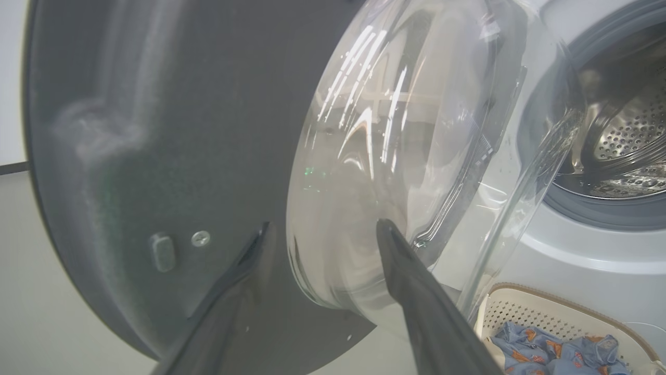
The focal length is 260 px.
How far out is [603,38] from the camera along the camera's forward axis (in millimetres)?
291

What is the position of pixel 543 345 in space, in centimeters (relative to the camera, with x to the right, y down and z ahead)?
(41.3, 32.5, 47.7)

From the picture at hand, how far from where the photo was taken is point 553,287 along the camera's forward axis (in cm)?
47.1

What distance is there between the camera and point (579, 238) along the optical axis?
1.404 ft

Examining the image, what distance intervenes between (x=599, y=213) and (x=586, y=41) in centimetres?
27.4

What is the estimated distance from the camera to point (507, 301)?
50.5cm

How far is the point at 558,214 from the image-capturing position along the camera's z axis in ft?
1.398

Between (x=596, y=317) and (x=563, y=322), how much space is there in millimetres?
55

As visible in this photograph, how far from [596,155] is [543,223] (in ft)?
0.451

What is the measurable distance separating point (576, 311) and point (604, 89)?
15.68 inches

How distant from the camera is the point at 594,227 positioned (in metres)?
0.408

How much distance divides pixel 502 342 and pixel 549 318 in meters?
0.103

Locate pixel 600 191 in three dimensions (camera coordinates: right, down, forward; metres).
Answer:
(0.428, 0.020, 0.389)

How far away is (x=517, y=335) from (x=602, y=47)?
20.05 inches

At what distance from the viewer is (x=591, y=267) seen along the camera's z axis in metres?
0.423

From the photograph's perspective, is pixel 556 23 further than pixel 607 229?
No

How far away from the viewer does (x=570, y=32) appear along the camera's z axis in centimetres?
30.3

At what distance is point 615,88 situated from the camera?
0.320 meters

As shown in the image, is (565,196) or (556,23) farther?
(565,196)

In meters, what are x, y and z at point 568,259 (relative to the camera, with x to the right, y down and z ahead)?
(0.421, 0.143, 0.439)
